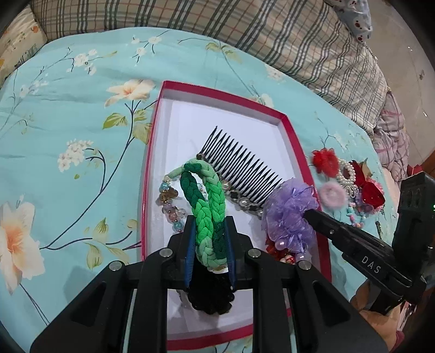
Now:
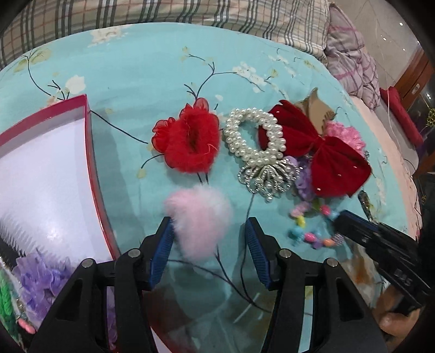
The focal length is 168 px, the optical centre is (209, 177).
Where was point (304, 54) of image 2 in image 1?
[361, 130]
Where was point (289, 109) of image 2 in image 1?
[356, 165]
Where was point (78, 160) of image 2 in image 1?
[280, 147]
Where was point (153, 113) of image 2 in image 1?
[309, 144]
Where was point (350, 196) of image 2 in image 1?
[375, 208]
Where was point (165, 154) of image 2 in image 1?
[320, 166]
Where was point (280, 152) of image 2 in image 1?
[353, 182]
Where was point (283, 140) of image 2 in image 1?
[355, 177]
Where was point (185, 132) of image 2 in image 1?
[328, 160]
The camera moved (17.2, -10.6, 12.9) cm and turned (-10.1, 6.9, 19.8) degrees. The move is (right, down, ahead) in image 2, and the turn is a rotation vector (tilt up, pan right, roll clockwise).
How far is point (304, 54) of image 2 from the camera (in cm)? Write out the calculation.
In image 1: (361, 130)
Lens distortion: too large to triangulate
Depth ≈ 31.7 cm
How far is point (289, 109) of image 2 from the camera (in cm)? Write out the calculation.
In image 1: (356, 165)
Lens distortion: too large to triangulate
Depth ≈ 15.3 cm
